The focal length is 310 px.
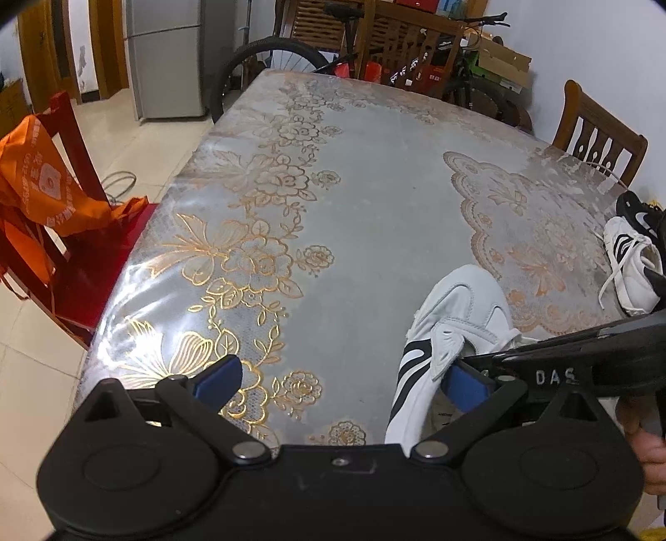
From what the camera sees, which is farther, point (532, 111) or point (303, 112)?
point (532, 111)

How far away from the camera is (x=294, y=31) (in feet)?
5.147

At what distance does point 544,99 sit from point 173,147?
2.234 metres

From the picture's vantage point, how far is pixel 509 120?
1.427m

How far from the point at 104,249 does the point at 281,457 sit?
0.814 meters

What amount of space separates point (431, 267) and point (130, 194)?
157.4 cm

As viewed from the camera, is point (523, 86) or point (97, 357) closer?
point (97, 357)

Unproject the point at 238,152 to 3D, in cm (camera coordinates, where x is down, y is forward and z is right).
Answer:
(-16.2, 33.6, -12.5)

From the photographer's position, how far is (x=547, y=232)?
36.5 cm

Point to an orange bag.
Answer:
[45, 187]

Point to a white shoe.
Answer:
(453, 325)

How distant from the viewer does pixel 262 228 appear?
0.899 feet

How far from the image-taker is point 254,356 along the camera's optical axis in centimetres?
20.7

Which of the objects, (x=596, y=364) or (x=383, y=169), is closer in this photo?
(x=596, y=364)

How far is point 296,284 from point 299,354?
0.197ft

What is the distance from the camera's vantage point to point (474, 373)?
0.114 m

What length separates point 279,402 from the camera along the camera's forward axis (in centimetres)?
19.3

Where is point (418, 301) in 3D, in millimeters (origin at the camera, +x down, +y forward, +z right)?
(13, 258, 66)

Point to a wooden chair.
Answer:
[600, 133]

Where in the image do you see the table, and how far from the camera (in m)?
[374, 199], 0.324 m

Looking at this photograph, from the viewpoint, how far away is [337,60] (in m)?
1.233
